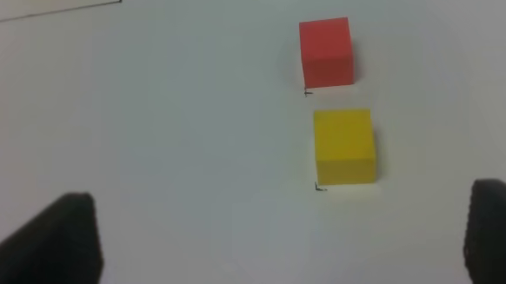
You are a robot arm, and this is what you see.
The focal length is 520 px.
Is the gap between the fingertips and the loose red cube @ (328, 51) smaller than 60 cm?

Yep

